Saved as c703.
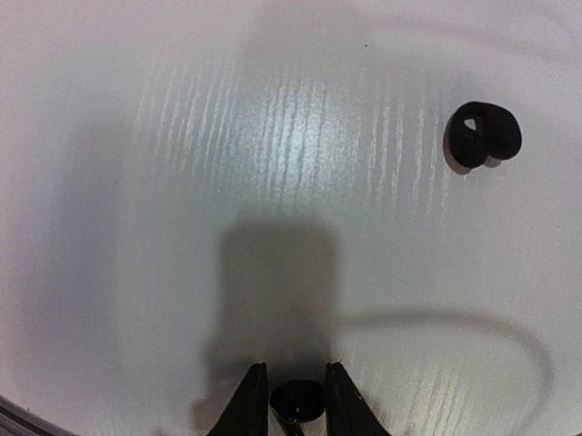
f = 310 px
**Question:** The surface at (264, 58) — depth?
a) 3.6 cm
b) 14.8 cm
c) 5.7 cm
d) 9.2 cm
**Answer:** d

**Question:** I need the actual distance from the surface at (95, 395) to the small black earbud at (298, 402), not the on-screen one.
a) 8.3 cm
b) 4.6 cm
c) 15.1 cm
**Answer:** a

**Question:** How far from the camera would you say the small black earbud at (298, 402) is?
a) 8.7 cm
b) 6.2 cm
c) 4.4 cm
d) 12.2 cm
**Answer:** a

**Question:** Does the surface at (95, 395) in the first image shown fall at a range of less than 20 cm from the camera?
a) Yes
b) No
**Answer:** a

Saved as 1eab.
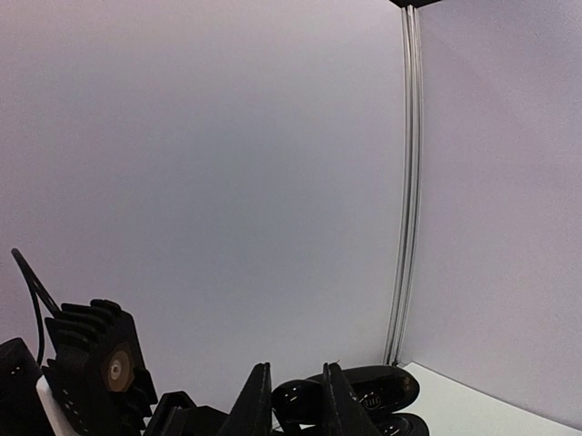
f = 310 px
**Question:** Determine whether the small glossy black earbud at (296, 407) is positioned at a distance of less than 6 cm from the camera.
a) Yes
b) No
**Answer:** b

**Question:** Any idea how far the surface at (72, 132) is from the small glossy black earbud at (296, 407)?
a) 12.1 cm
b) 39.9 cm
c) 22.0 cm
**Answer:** b

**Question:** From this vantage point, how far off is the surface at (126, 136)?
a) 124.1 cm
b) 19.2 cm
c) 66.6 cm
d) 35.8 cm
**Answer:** d

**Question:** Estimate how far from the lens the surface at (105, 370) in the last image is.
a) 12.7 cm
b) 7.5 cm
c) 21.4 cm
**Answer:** b

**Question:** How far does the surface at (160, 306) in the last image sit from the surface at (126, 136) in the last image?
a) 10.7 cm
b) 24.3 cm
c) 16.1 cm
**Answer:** b

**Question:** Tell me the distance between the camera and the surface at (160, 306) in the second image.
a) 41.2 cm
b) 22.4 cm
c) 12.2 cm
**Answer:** a

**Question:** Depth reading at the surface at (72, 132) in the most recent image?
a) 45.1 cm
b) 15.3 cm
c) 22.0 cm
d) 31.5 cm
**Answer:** d

